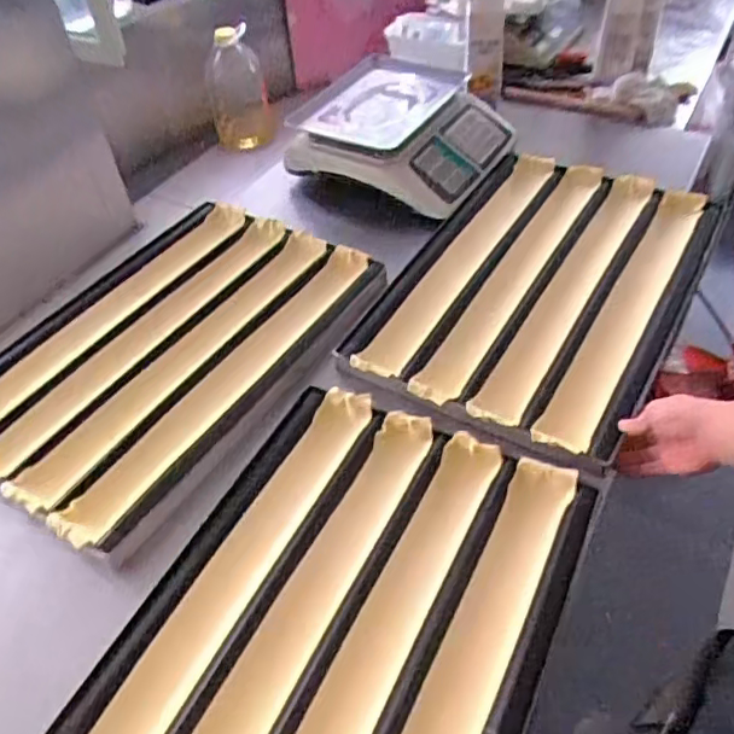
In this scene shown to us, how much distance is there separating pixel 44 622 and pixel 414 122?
3.362 ft

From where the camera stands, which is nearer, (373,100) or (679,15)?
(373,100)

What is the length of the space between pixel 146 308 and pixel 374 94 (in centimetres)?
64.3

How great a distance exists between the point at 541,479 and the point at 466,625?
0.191m

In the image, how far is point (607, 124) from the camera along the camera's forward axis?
60.73 inches

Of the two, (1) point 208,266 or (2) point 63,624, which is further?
(1) point 208,266

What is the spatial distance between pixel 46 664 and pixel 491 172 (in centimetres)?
108.7

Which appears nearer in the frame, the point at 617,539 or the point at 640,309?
the point at 617,539

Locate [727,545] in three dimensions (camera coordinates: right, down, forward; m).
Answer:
(0.385, 0.190, 0.722)

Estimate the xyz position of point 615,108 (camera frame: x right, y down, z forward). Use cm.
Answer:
(55.3, -57.7, 150.4)

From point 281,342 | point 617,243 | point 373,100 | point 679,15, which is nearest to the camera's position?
point 281,342

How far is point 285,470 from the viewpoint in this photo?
0.890 metres

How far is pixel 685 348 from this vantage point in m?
2.012

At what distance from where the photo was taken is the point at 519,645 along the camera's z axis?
28.84 inches

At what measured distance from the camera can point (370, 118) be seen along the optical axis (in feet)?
4.175

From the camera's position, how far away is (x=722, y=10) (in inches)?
74.60

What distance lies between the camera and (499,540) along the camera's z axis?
79.8 cm

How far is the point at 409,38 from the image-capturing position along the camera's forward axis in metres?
1.554

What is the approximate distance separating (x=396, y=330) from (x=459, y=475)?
0.302 metres

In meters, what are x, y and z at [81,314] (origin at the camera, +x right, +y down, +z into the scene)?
(-0.533, -0.098, 1.261)

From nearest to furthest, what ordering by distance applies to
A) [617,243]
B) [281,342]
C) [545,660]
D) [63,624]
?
[545,660], [63,624], [281,342], [617,243]

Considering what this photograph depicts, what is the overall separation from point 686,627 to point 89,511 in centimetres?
70.2

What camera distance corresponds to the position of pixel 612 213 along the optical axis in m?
1.208
